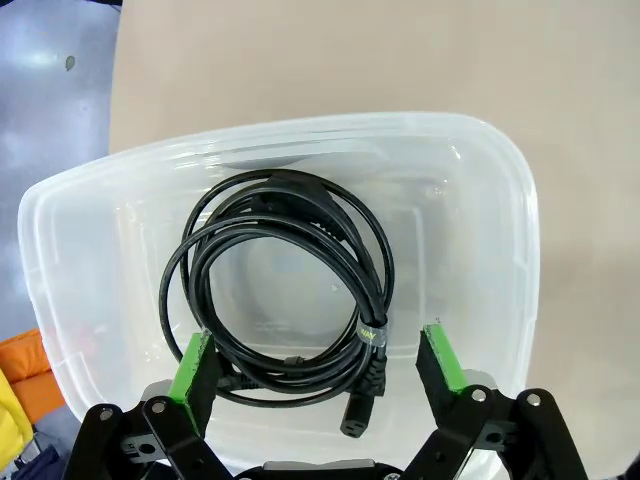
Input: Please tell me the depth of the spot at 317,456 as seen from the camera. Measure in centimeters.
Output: 32.5 centimeters.
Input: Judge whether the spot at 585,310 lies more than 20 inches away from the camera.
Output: No.
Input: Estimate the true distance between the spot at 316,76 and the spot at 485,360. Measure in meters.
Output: 0.257 meters.
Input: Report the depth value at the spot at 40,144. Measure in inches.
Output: 57.5 inches.
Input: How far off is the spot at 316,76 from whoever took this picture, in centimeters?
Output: 25.0 centimeters.
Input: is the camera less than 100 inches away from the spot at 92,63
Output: Yes.
